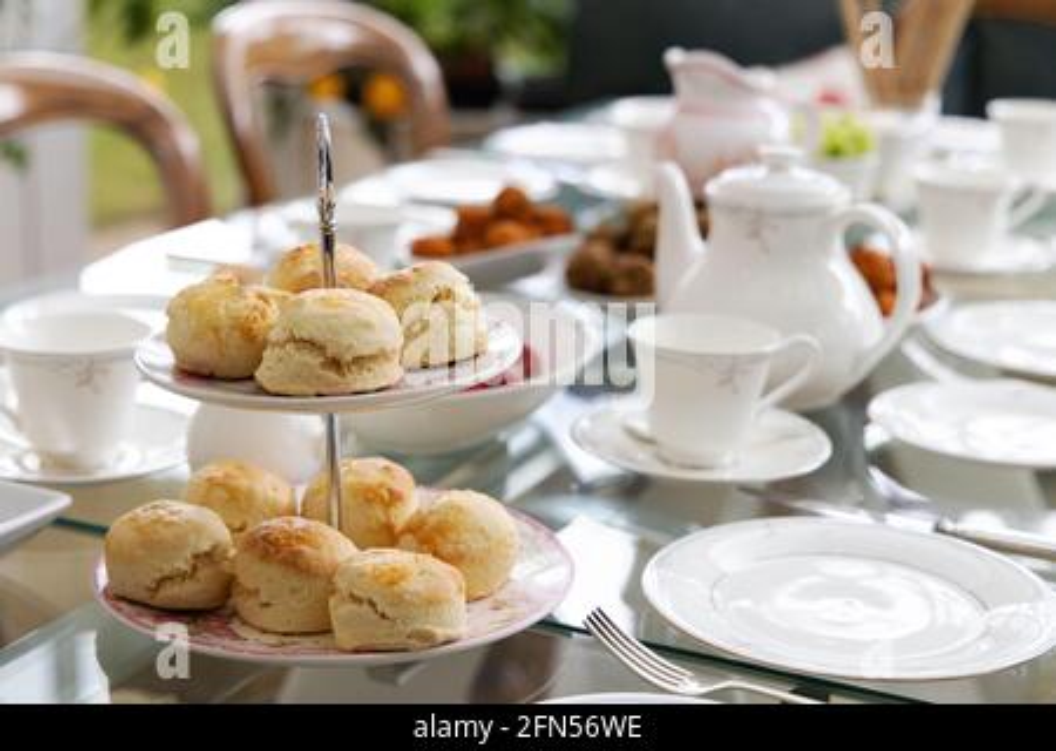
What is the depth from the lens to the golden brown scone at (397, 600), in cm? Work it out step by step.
Edge pixels: (329, 600), (466, 600)
Physical size across the view ~ 6.4 cm
Size in pixels = 466 - 329 = 137 px
Focal length ~ 2490 px
Distance = focal length * physical size / size in pixels = 2490 * 6.4 / 137 = 116.3 cm
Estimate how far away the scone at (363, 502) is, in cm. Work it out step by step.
Edge pixels: (301, 500), (419, 500)
Physical size across the view ~ 5.9 cm
Size in pixels = 419 - 301 = 118 px
Distance = focal length * physical size / size in pixels = 2490 * 5.9 / 118 = 124.5 cm
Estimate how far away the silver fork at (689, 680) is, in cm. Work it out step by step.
Edge pixels: (594, 608), (823, 703)
Physical size across the view ~ 12.0 cm
Size in pixels = sqrt((823 - 594)**2 + (703 - 608)**2) = 248 px
Distance = focal length * physical size / size in pixels = 2490 * 12.0 / 248 = 120.5 cm
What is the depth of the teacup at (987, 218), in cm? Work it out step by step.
Edge pixels: (915, 195), (1049, 195)
Physical size across the view ~ 10.5 cm
Size in pixels = 1049 - 915 = 134 px
Distance = focal length * physical size / size in pixels = 2490 * 10.5 / 134 = 195.1 cm
